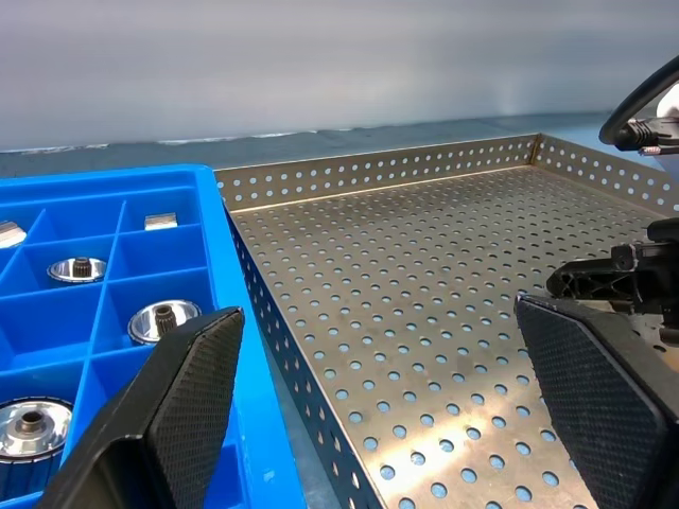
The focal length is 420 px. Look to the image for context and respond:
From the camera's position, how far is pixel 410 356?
235mm

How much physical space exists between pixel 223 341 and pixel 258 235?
0.856 feet

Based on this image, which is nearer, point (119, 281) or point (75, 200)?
point (119, 281)

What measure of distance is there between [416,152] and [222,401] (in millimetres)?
402

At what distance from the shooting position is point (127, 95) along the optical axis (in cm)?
52.1

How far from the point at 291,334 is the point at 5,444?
0.109 metres

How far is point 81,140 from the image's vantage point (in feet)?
1.704

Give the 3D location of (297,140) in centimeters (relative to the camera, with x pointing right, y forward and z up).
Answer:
(-6.0, 56.6, 15.6)

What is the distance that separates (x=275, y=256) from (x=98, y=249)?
12.0 centimetres

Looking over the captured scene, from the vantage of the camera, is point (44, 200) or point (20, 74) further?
point (20, 74)

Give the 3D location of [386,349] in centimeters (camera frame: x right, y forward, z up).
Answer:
(2.6, 24.0, -5.4)

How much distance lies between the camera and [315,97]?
596 mm

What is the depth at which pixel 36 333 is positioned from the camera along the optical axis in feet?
0.673

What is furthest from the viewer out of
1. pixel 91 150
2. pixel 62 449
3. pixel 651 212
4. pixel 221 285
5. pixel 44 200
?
pixel 91 150

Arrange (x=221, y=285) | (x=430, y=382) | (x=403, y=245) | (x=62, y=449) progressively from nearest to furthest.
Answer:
(x=62, y=449)
(x=221, y=285)
(x=430, y=382)
(x=403, y=245)

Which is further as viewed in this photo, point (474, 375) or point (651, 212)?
point (651, 212)

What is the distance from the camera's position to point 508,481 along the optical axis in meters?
0.175

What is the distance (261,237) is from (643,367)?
0.991ft

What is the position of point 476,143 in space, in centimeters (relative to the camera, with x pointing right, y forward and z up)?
(15.4, 47.9, 12.9)

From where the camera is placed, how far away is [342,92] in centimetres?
60.3

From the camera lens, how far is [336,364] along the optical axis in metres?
0.228

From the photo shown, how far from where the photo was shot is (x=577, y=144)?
474 mm

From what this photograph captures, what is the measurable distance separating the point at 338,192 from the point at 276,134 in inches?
8.66
